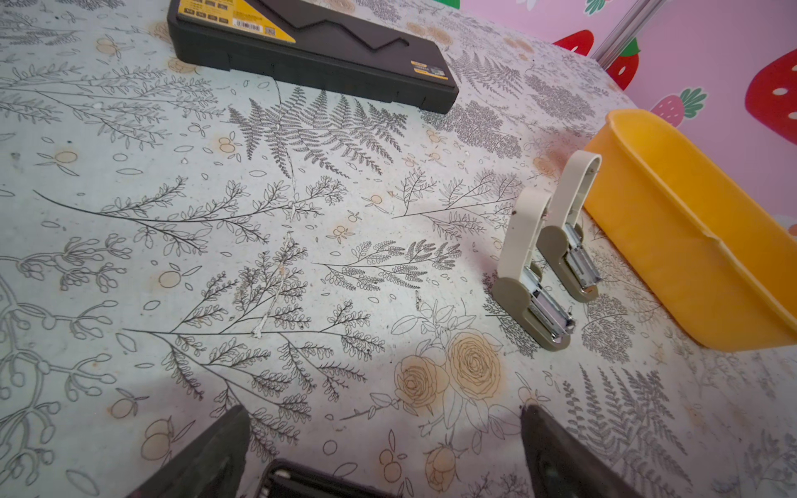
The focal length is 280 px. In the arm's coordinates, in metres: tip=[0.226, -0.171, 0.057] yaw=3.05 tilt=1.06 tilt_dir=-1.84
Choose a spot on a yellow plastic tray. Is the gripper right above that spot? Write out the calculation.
Yellow plastic tray: at (690, 241)
Going straight down, the gripper lands at: (351, 431)
Gap right in the image ≈ 0.267 m
Gap up in the image ≈ 0.128 m
Image right, in the arm's axes = (cos(yaw), sin(yaw)) = (cos(3.05), sin(3.05)) = (-0.996, 0.091)
Image up, in the arm's axes = (-sin(yaw), cos(yaw)) = (-0.091, -0.996)
Move = gap right * image right + gap up * image up = 0.267 * (-0.996, 0.091) + 0.128 * (-0.091, -0.996) = (-0.278, -0.103) m
Goal = tip + move = (0.226, -0.171) + (-0.278, -0.103) = (-0.052, -0.274) m
Length of the move = sqrt((-0.278)^2 + (-0.103)^2) = 0.296 m
Lined up (within 0.02 m)? 0.296 >= 0.02, so no
